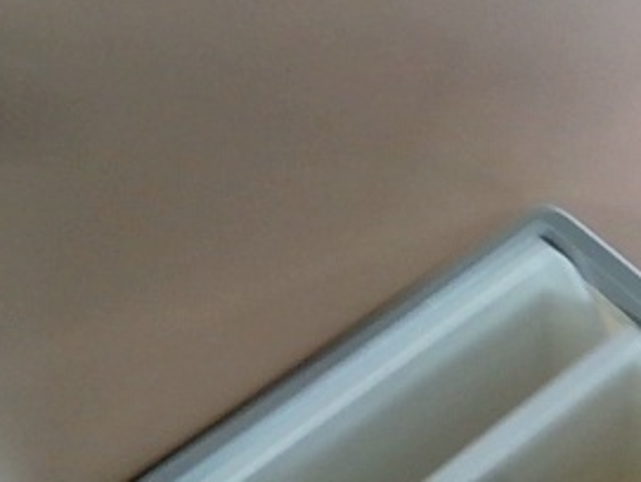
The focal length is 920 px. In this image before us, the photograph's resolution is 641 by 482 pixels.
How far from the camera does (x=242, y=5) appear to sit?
292mm

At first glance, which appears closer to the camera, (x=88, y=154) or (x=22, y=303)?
(x=88, y=154)

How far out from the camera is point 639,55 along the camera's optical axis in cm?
42.7

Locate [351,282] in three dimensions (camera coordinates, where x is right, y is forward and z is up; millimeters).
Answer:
(15, 415, -18)

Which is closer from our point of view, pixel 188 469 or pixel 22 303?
pixel 22 303

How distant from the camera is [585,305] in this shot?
1.476 feet

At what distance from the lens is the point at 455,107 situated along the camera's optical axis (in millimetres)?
377

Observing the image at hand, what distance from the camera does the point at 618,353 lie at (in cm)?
40.4

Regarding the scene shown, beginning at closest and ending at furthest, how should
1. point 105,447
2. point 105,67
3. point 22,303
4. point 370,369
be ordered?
point 105,67 < point 22,303 < point 105,447 < point 370,369

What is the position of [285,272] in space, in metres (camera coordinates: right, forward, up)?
(-0.014, 0.387, -0.013)

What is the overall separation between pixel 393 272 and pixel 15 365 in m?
0.170

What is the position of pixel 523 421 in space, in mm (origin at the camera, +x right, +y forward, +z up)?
(88, 390, -78)

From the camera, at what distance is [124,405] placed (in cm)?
38.4

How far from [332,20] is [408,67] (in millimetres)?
45

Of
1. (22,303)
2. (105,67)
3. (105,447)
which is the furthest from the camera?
(105,447)

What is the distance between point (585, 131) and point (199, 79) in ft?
0.722

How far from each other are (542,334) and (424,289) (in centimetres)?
8.5

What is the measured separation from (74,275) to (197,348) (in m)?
0.077

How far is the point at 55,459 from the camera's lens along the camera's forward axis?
382mm

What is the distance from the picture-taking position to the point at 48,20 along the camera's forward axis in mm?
262

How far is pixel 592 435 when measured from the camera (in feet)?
1.468

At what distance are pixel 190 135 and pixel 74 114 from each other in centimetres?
4.2

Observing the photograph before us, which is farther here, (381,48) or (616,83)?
(616,83)
